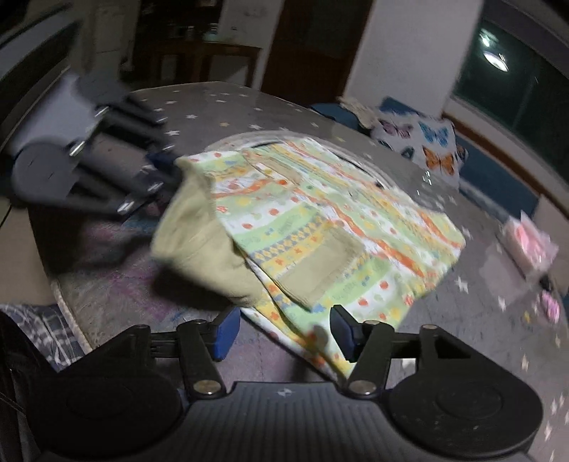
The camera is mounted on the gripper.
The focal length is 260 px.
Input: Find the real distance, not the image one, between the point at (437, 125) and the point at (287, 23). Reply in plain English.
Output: Measured point to point, the point at (437, 125) and the point at (287, 23) are 1699 mm apart.
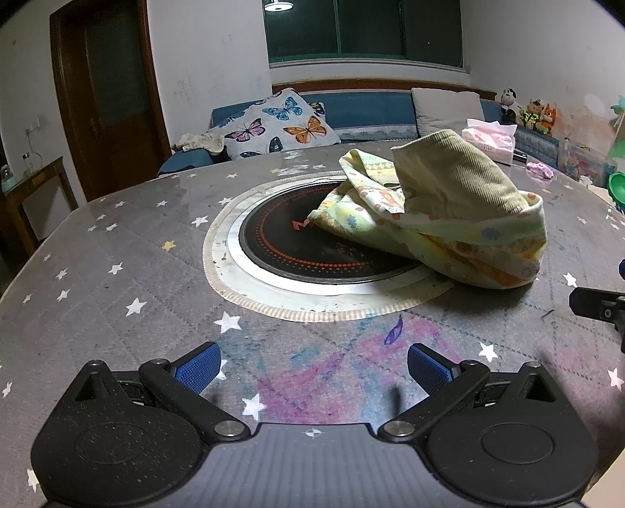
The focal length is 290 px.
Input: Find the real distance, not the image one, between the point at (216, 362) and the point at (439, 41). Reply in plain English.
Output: Measured point to point, the point at (216, 362) and the point at (439, 41) are 3402 mm apart.
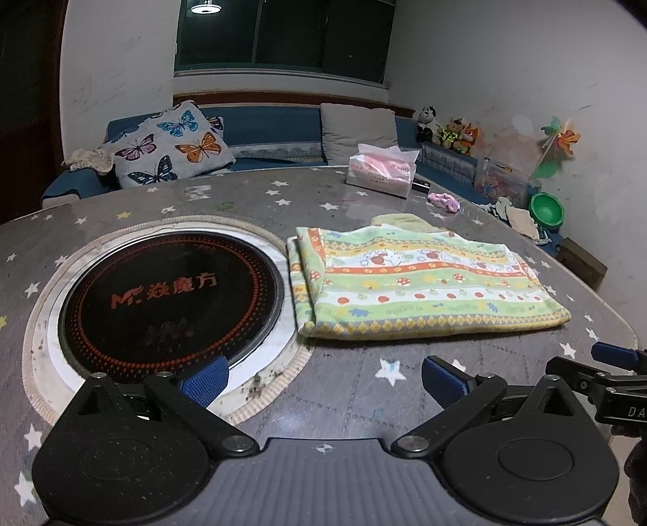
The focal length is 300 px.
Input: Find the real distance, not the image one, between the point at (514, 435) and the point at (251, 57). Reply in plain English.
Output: Measured point to point, the point at (514, 435) and the point at (251, 57) are 2888 mm apart.
